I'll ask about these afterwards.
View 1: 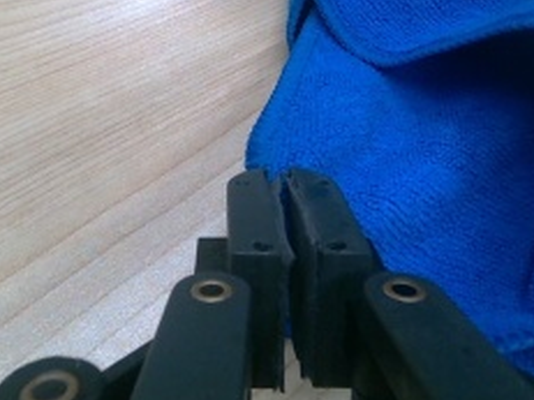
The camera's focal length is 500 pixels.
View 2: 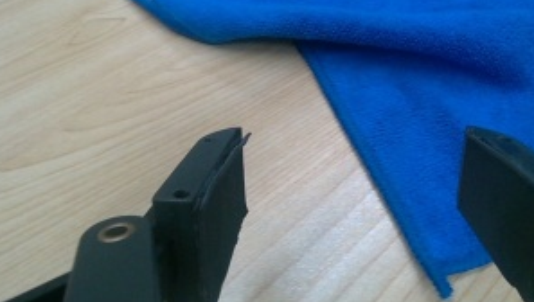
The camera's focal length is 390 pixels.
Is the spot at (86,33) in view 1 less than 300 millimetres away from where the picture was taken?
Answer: yes
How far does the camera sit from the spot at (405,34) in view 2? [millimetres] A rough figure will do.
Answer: 181 millimetres
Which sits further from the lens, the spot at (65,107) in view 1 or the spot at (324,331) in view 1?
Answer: the spot at (65,107) in view 1
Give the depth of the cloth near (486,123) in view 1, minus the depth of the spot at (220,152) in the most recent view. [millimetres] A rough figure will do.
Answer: 88 millimetres
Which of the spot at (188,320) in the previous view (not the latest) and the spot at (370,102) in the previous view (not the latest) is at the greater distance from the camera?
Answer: the spot at (370,102) in the previous view (not the latest)
